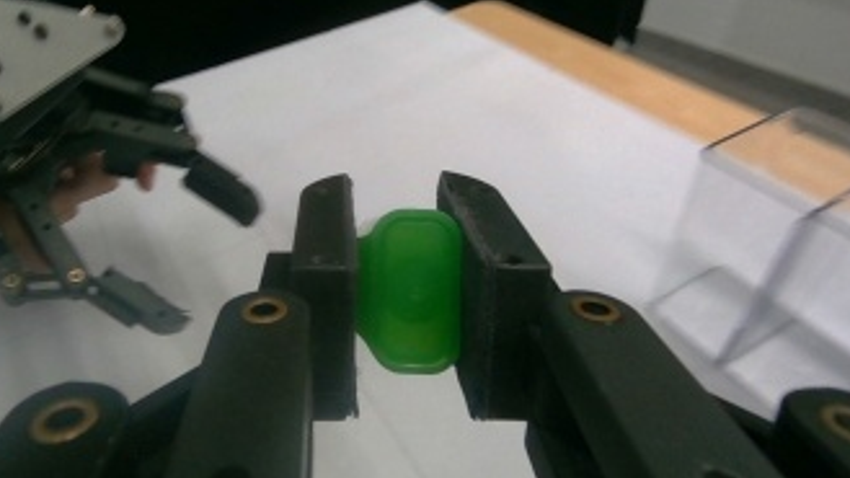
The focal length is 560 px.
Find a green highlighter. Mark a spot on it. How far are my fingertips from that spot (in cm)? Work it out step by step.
Where the fingertips would meet: pixel (389, 223), depth ≈ 11.2 cm
Green highlighter: pixel (409, 251), depth ≈ 8.5 cm
Ahead = object depth - fingertip depth = 8.5 - 11.2 = -2.7 cm
Right of the fingertips ≈ 0.1 cm
Down from the fingertips ≈ 0.3 cm
Total distance = sqrt(ahead^2 + right^2 + down^2) = sqrt((-2.7)^2 + 0.1^2 + 0.3^2) = 2.7 cm
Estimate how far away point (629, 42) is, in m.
1.877
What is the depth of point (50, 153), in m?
0.235
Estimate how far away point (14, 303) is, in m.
0.213
